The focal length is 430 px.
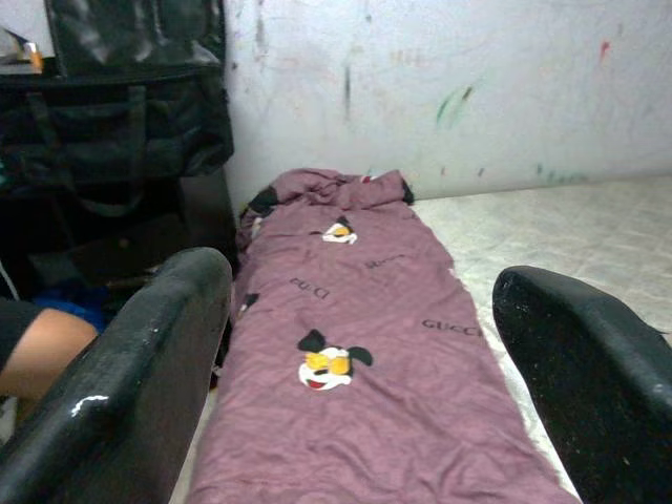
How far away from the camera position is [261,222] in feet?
3.871

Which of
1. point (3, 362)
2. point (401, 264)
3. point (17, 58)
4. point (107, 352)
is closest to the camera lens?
point (107, 352)

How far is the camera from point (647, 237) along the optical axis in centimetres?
96.5

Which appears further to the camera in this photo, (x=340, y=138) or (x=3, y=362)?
(x=340, y=138)

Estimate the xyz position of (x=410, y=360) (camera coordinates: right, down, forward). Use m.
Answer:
(0.106, 0.167, 0.648)

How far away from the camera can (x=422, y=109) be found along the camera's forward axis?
1237 millimetres

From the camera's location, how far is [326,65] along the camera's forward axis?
3.861ft

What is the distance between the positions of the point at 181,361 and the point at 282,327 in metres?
0.706

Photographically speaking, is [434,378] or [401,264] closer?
[434,378]

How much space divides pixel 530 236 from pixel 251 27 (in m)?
0.900

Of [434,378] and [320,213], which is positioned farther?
[320,213]

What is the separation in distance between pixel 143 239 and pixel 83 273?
168mm

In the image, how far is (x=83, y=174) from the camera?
2.818 feet

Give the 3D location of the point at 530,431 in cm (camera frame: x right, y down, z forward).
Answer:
(24.3, 23.0, 54.1)

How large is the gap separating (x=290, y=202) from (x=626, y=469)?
1.185m

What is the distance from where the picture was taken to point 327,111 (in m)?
1.228

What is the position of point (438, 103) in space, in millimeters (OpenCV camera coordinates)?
(284, -428, 1231)

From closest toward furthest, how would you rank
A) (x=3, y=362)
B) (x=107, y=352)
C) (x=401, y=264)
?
(x=107, y=352) → (x=3, y=362) → (x=401, y=264)

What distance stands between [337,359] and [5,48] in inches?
45.88

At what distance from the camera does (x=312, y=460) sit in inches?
20.31

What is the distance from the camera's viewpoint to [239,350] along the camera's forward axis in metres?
0.730

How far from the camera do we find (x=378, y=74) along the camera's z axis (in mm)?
1192

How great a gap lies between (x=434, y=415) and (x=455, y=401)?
0.038 m
